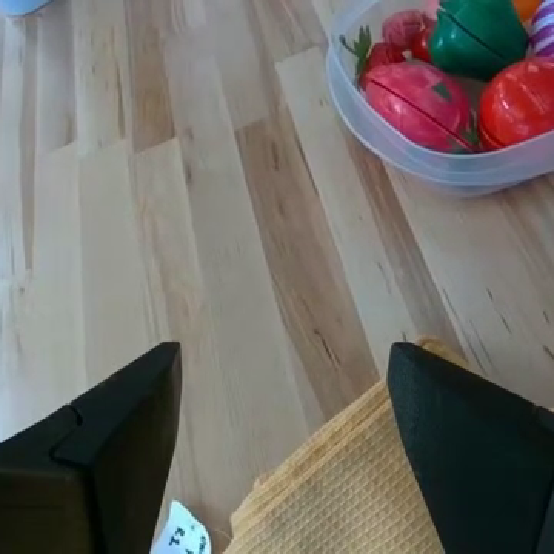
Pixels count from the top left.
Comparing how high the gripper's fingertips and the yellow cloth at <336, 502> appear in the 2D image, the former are higher.
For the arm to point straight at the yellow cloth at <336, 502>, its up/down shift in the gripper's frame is 10.7 cm down.
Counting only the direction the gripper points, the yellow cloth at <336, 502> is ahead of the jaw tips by 7.3 cm.
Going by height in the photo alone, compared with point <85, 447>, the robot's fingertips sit higher.
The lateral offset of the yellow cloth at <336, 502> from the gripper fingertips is 2.7 cm right.
